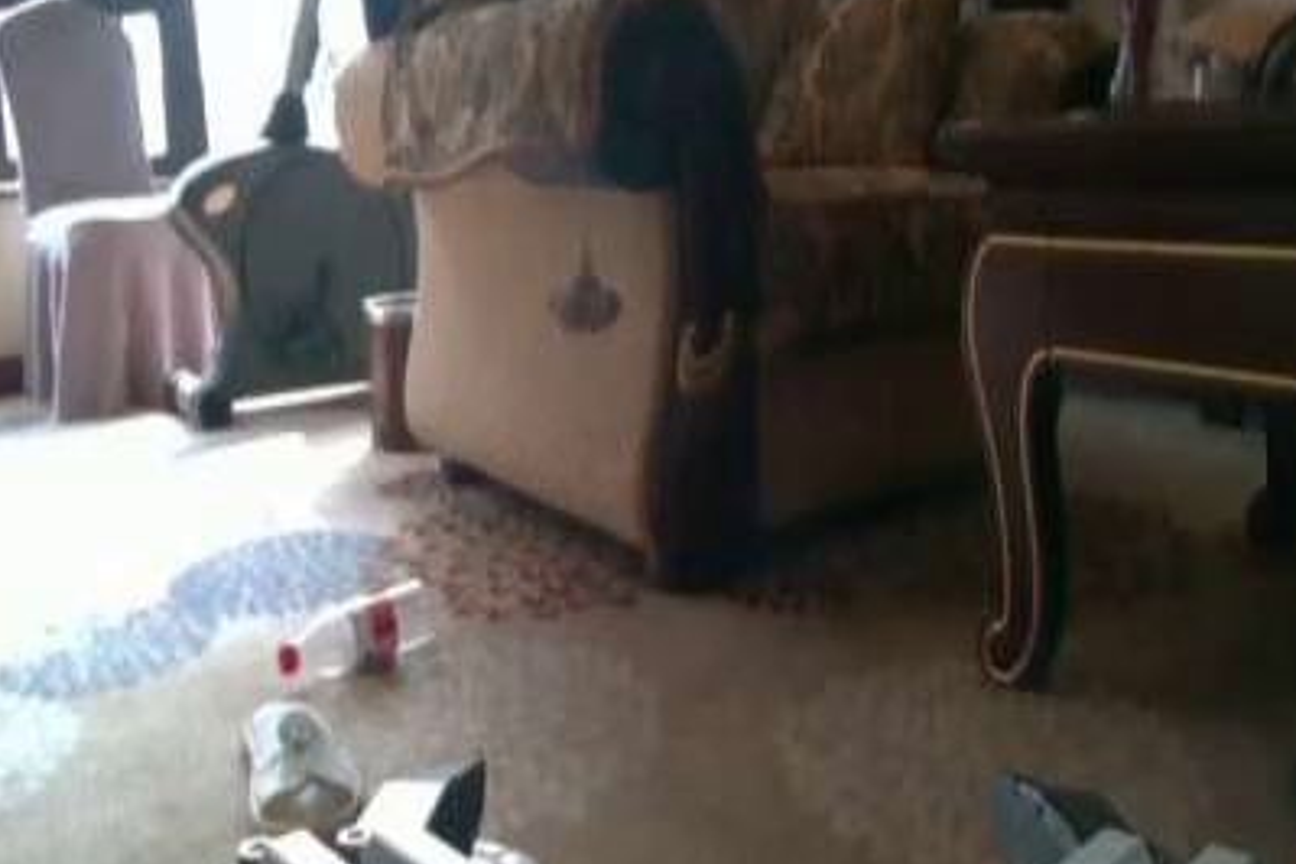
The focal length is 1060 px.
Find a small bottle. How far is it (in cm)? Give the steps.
Pixel: (362, 635)
Opposite edges: (276, 664), (431, 615)
Apparent size = sqrt((431 - 276)^2 + (664 - 615)^2) = 163 px
Actual size ≈ 22.8 cm
Distance from the camera = focal length * actual size / apparent size = 1060 * 22.8 / 163 = 148.3 cm
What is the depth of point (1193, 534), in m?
1.708
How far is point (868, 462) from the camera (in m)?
1.789
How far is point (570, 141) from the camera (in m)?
1.385
